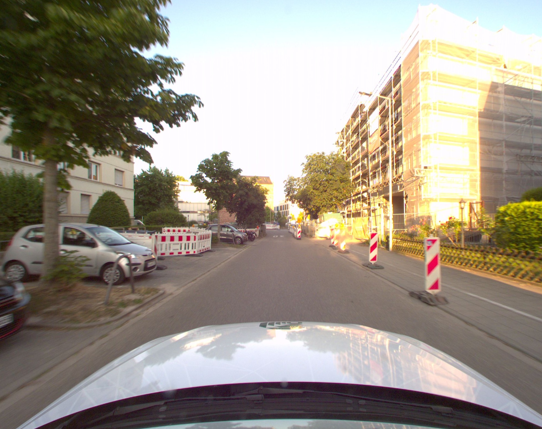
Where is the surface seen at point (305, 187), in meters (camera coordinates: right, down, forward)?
(3.97, -3.01, 30.25)

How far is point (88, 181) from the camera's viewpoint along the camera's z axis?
22.8m

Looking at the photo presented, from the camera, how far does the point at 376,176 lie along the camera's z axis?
93.0 feet

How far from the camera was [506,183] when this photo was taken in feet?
59.8

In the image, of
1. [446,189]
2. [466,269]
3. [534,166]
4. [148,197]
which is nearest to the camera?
[466,269]

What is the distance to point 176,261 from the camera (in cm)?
1094

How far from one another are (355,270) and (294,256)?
415 centimetres

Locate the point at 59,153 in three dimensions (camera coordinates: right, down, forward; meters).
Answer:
(-4.23, -1.20, 5.39)

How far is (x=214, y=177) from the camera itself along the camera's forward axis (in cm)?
1896

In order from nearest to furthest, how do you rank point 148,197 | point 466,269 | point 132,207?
point 466,269 < point 132,207 < point 148,197

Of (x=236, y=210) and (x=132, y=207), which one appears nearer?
(x=132, y=207)

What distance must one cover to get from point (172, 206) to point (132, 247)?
39870 mm

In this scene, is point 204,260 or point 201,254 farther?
point 201,254

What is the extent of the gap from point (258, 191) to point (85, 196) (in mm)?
19220

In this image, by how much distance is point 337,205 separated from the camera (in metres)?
32.6

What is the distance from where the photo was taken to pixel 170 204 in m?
44.7

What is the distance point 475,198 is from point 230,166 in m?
17.0

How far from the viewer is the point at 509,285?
6043 mm

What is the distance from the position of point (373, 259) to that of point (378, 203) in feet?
58.4

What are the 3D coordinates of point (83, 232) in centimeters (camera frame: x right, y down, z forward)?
(-484, 48, 690)

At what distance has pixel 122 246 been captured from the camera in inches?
282

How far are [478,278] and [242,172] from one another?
47.4 ft
